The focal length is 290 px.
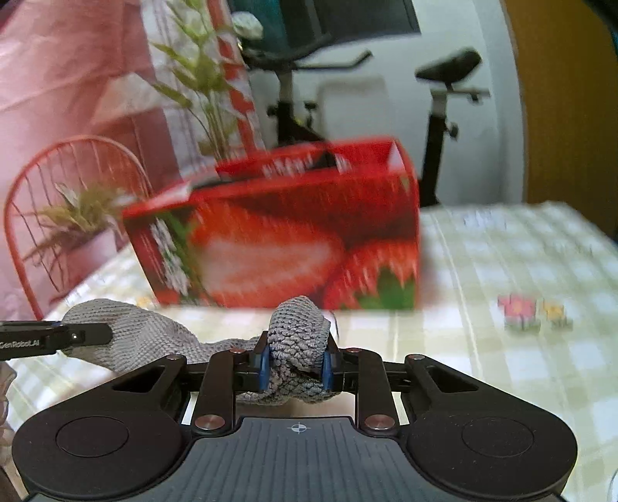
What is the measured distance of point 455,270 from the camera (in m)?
0.278

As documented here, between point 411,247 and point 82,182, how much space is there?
0.678 meters

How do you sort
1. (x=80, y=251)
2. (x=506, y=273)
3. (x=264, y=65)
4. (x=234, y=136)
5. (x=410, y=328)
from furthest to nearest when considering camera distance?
(x=234, y=136), (x=264, y=65), (x=80, y=251), (x=506, y=273), (x=410, y=328)

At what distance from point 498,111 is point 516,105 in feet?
1.015

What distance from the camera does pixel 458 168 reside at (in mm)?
1043

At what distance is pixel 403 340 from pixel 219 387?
7.26 inches

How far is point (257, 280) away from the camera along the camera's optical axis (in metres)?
0.273

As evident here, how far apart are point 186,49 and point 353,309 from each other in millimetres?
908

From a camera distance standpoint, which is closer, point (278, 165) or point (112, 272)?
point (278, 165)

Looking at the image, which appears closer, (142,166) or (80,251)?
(80,251)

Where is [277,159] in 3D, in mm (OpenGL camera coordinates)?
(-29, 171, -427)

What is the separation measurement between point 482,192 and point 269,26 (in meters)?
1.420

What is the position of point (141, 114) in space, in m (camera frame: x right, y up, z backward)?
(-0.408, 0.409, -0.601)

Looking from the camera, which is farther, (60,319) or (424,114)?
(424,114)

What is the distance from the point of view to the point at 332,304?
26.3 centimetres

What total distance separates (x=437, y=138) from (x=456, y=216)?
0.564 metres

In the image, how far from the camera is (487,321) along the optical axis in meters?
0.204

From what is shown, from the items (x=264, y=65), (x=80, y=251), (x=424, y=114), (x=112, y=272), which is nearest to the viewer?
(x=112, y=272)

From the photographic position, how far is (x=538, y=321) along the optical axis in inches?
7.16

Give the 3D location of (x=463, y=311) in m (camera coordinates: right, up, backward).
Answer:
(0.149, -0.037, -0.225)

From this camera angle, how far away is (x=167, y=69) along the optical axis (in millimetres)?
625

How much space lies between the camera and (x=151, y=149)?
0.655 meters

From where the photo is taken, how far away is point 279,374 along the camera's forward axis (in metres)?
0.116
